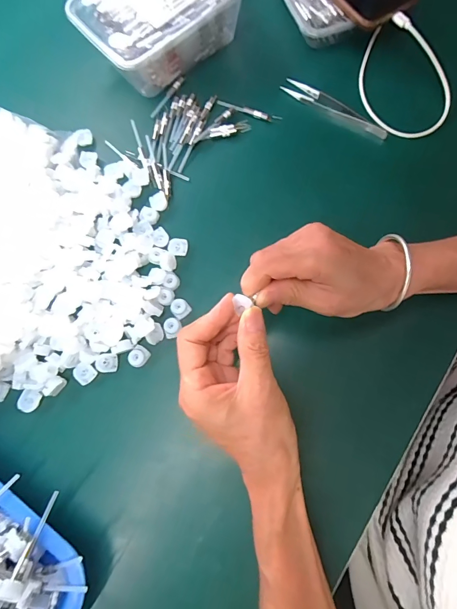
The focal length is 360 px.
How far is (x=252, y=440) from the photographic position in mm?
227

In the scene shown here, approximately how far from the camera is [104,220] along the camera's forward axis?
358mm

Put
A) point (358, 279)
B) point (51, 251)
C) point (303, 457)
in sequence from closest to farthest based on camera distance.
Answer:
1. point (358, 279)
2. point (303, 457)
3. point (51, 251)

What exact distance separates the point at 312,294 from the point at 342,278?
0.03 meters

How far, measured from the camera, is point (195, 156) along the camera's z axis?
0.38 metres

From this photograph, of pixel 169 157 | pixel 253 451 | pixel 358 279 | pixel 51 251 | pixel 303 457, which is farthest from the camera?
pixel 169 157

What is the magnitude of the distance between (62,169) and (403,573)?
1.642ft

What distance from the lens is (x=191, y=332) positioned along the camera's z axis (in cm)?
24.7

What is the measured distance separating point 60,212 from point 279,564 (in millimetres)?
344

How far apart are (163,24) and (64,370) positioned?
35.4 centimetres

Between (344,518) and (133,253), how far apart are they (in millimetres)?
291

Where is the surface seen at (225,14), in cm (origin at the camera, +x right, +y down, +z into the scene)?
(-0.3, -30.8, 37.0)

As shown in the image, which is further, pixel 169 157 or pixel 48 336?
pixel 169 157

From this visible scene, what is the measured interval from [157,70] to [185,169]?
11.4cm

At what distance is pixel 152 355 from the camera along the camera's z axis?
333mm

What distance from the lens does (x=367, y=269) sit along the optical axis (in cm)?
25.7

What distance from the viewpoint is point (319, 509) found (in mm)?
288

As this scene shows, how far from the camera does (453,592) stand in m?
0.22

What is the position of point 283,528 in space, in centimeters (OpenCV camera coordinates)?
(3.5, 14.1, 23.1)

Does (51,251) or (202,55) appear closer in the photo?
(51,251)

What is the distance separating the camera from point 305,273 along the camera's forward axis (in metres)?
0.24

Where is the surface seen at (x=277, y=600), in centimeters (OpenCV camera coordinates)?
(3.1, 18.3, 23.0)

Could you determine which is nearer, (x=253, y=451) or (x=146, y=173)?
(x=253, y=451)
